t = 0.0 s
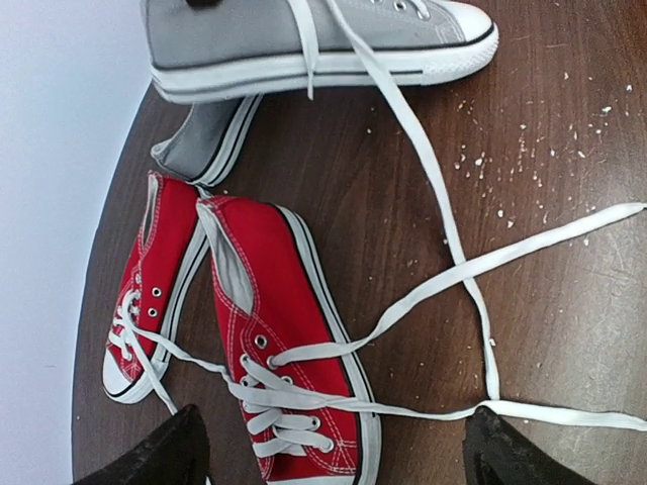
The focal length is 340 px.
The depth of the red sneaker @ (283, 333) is 218 millimeters.
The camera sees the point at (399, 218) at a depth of 235 millimeters.
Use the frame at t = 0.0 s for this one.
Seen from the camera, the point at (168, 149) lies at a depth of 270 millimeters.
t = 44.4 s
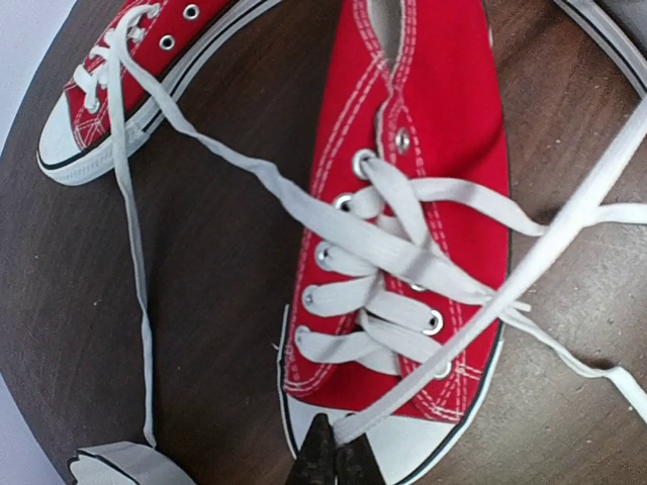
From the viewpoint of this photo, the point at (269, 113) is 167 millimeters away.
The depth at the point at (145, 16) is 137 millimeters.
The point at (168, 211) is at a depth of 186 millimeters.
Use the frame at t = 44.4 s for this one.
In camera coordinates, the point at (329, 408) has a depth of 114 millimeters.
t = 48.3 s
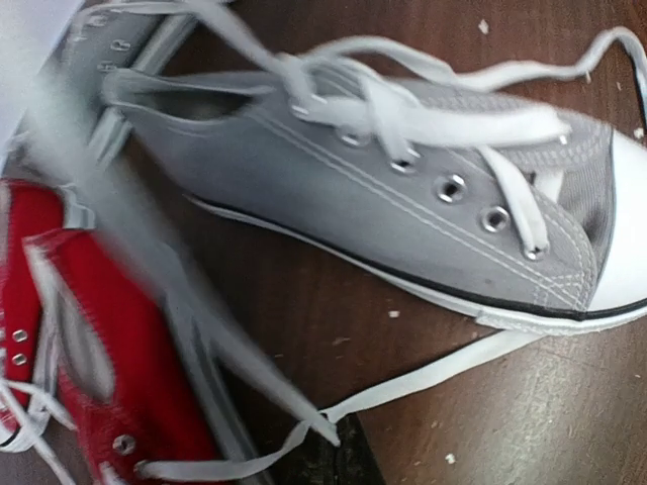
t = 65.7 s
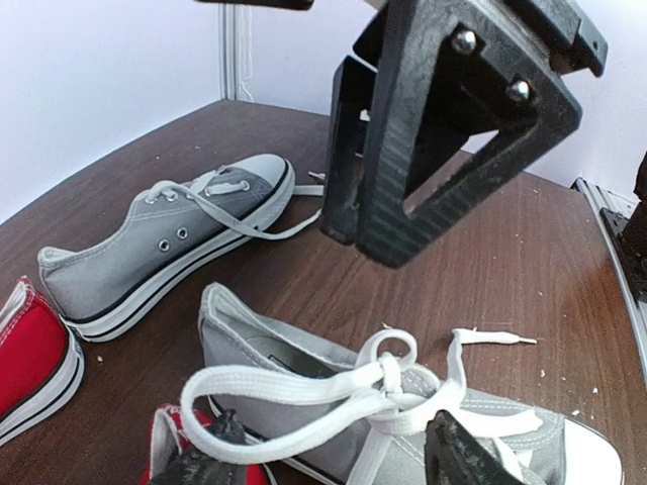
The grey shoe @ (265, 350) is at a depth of 150 millimeters.
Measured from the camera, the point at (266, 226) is 298 millimeters away.
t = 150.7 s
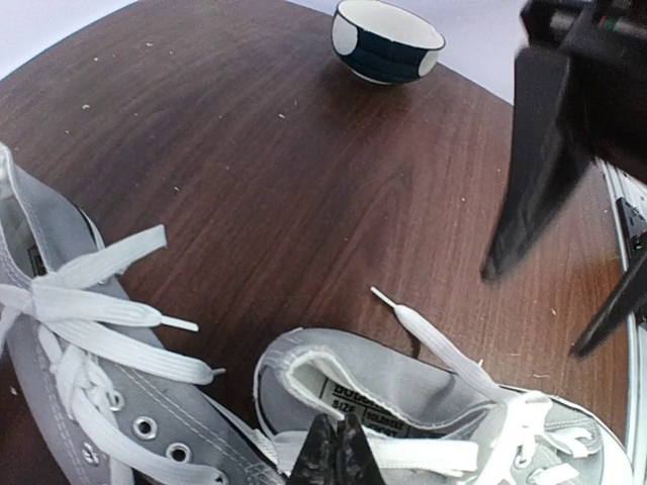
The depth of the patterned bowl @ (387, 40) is 250 millimeters.
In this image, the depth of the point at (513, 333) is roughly 209 millimeters.
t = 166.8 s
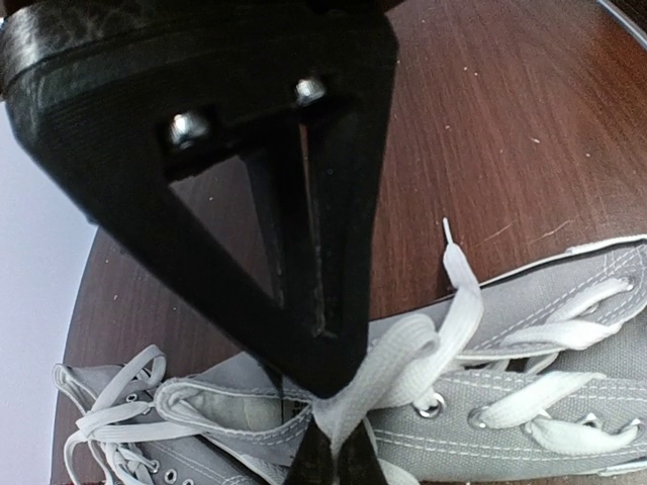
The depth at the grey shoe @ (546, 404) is 73 millimeters.
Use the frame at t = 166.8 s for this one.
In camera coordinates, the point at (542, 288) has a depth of 106 millimeters.
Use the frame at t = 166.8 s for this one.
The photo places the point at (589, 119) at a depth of 148 millimeters.
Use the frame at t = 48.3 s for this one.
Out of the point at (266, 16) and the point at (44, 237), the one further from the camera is the point at (266, 16).
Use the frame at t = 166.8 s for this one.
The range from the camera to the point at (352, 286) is 72 millimeters.
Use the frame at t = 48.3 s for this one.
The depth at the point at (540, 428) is 118 millimeters.
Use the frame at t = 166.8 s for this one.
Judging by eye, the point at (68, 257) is 433 millimeters from the camera.
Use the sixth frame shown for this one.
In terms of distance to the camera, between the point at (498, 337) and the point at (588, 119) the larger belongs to the point at (588, 119).
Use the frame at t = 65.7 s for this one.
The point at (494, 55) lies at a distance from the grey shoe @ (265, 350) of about 144 millimeters.
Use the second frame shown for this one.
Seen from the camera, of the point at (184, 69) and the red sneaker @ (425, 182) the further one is the point at (184, 69).
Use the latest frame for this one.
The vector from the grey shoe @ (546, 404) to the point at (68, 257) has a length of 604 millimeters.
